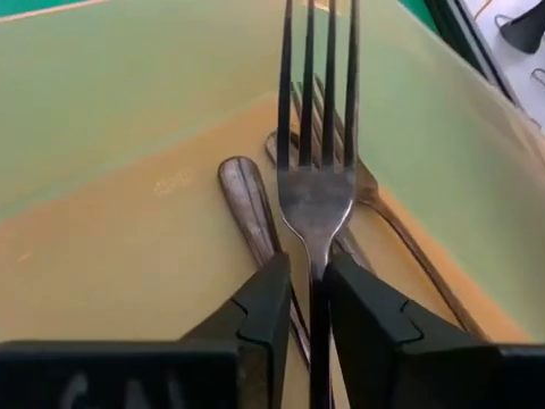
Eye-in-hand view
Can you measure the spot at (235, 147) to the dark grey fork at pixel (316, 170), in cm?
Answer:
8.7 cm
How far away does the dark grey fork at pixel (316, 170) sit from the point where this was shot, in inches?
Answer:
4.2 in
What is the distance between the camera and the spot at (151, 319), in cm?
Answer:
13.5 cm
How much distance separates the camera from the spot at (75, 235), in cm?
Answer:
14.1 cm
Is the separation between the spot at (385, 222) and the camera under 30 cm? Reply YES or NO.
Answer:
YES
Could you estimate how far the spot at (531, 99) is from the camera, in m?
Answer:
1.942 m
